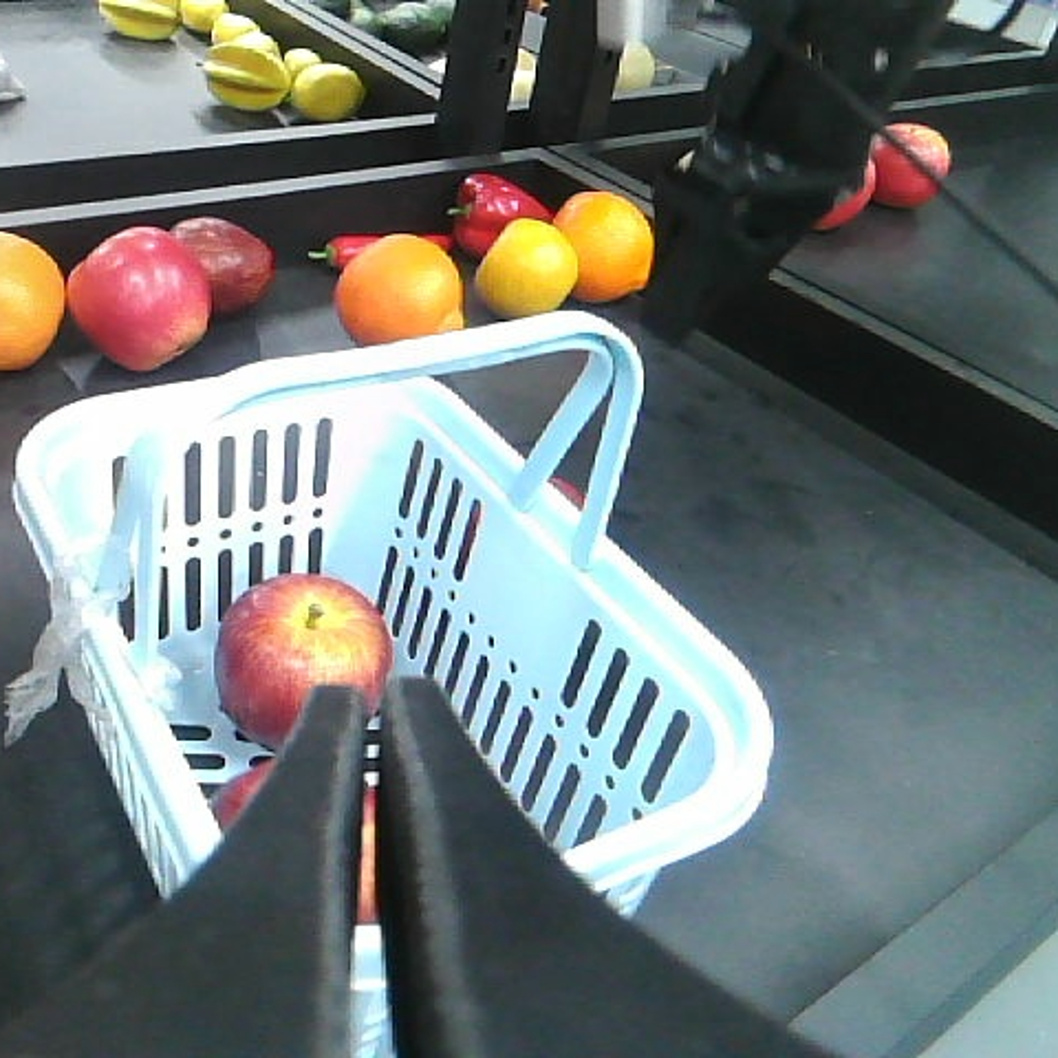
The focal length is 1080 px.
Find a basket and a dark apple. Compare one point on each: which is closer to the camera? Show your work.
Basket: at (342, 463), depth ≈ 52.0 cm
Dark apple: at (137, 296), depth ≈ 71.1 cm
Depths: 52.0 < 71.1
Closer: basket
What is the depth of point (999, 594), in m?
0.66
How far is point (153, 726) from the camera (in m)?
0.33
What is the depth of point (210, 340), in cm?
80.9
